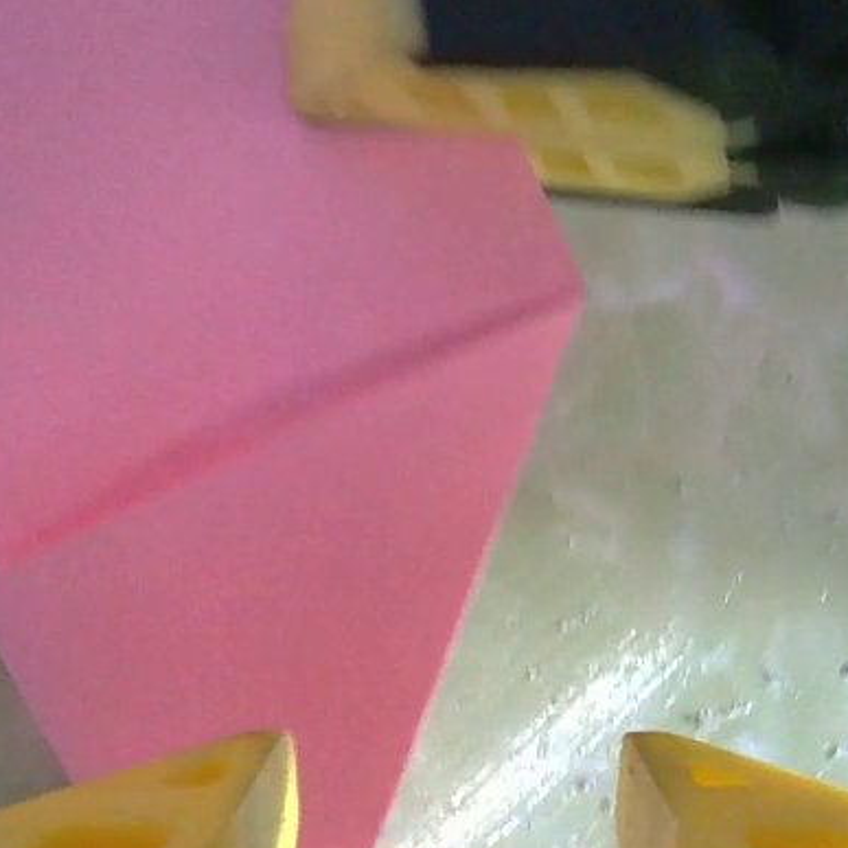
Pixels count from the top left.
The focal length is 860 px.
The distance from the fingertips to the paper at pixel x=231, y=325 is 2.9in.
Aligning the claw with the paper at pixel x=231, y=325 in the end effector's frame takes 1.4in to the left and 0.9in up.
